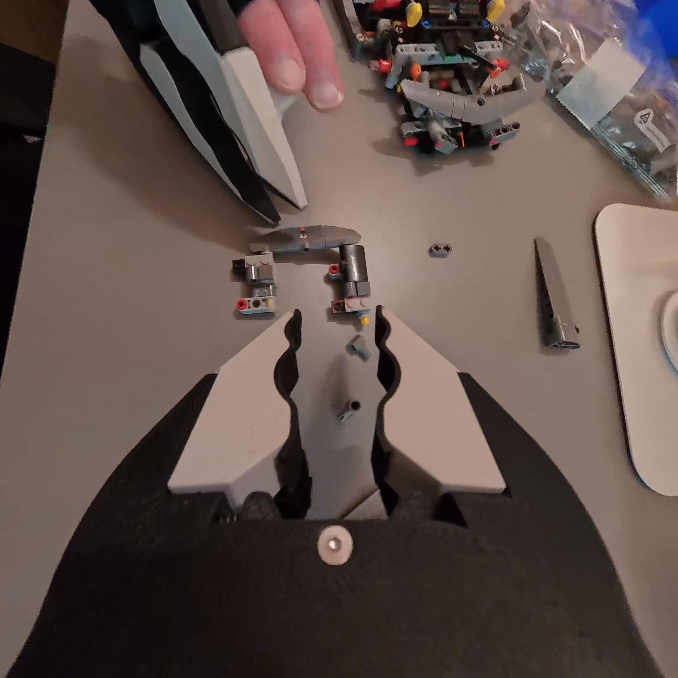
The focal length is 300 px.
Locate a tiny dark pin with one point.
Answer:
[349,407]

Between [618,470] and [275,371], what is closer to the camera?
[275,371]

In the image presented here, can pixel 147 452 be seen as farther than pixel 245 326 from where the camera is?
No

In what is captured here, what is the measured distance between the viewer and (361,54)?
225 mm

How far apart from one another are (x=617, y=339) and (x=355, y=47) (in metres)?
0.292

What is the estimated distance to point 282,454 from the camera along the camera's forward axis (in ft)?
0.226

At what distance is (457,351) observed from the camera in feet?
0.663

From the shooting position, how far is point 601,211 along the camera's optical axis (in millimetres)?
244

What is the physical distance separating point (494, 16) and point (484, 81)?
3.5 centimetres

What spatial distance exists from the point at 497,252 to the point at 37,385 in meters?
0.296

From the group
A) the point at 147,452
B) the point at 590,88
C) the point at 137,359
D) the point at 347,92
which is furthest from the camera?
the point at 590,88

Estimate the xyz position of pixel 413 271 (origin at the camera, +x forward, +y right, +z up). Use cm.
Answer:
(20.6, 5.2, 4.7)

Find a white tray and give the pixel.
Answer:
(635, 330)

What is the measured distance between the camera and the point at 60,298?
6.36 inches

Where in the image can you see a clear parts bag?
(605, 101)

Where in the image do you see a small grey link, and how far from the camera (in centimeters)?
(440, 249), 20.8 centimeters

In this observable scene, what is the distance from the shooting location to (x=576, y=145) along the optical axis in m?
0.256

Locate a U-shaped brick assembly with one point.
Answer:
(307, 240)

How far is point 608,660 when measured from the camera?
0.040 m

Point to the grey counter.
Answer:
(99, 254)

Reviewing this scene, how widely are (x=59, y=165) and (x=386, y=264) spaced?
20.4 centimetres

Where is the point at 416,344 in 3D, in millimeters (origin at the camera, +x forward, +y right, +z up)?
(106, 28, -2)

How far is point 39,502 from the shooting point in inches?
5.67
